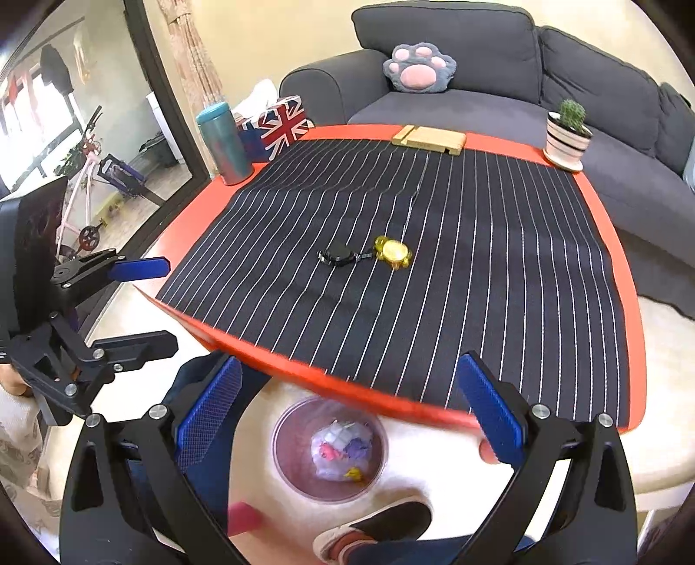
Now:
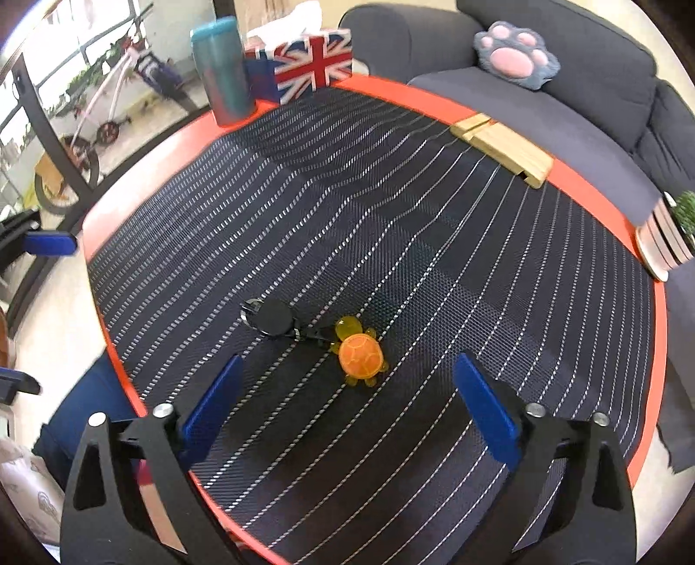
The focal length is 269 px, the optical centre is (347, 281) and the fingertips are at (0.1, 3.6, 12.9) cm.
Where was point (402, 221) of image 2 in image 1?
[386, 194]
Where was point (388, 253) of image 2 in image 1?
[385, 209]
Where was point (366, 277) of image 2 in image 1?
[379, 222]
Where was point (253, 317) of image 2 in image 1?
[327, 256]
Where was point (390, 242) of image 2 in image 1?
[384, 204]
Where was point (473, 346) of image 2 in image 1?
[451, 234]
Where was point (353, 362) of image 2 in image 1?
[394, 253]
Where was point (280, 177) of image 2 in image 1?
[302, 197]
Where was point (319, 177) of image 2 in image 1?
[327, 190]
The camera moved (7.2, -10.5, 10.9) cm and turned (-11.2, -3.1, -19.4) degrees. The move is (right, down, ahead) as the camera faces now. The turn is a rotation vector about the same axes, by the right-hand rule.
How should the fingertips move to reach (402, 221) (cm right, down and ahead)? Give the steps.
In image 1: (386, 194)
Lens distortion: too large to triangulate
Depth ~ 19.9 cm
Right of the camera ~ 4.3 cm
Down from the camera ~ -4.6 cm
From the fingertips = (right, down, depth) - fingertips = (4.3, -4.6, 19.9) - (0.1, 3.6, 12.9) = (4.2, -8.2, 7.0) cm
Would closing now pinch that exact spot? no
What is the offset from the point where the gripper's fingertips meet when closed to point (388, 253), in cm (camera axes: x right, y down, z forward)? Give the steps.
In image 1: (385, 209)
Lens distortion: small
With the camera's turn undone = (385, 209) rotated by (11.2, 3.1, 19.4) degrees = (436, 170)
Disparity in y = 170 - 253 = -83 px
Pixels from centre = 170 - 281 = -111 px
Depth = (focal length * move down - pixels from centre * move ahead) / disparity = (269 * (-10.5) - (-111) * 10.9) / (-83) = (-2824.5 - (-1209.9)) / (-83) = -1614.6 / (-83) = 19.5 cm
Right of the camera = (x - centre x) * depth / focal length = (388 - 347) * 19.5 / 269 = 3.0 cm
Down from the camera = (y - centre y) * depth / focal length = (253 - 281) * 19.5 / 269 = -2.0 cm
From the fingertips = (right, down, depth) - fingertips = (3.0, -2.0, 19.5) - (0.1, 3.6, 12.9) = (2.9, -5.6, 6.6) cm
Would closing now pinch that exact spot? no
